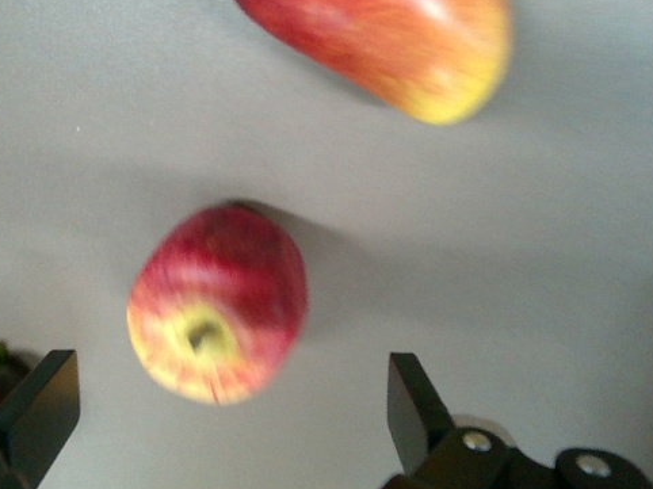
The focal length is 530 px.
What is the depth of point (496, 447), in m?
0.102
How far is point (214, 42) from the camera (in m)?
0.219
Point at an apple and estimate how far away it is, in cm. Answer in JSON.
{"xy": [218, 302], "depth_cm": 18.4}
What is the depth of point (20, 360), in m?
0.291
